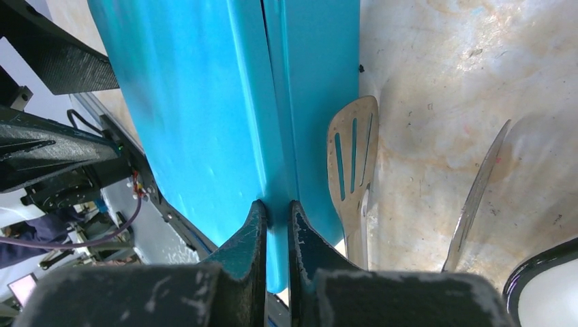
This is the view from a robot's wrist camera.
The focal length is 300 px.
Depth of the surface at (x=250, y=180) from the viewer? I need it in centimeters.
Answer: I'd estimate 13.1 cm.
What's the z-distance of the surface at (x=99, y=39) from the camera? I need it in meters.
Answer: It's about 0.410 m away.
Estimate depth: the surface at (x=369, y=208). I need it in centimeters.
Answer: Approximately 19.2 cm.
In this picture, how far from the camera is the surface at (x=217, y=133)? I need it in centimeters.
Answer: 13.9 cm, roughly.
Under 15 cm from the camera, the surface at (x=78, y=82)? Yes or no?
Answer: no
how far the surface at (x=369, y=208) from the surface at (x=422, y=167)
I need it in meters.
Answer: My estimate is 0.049 m.
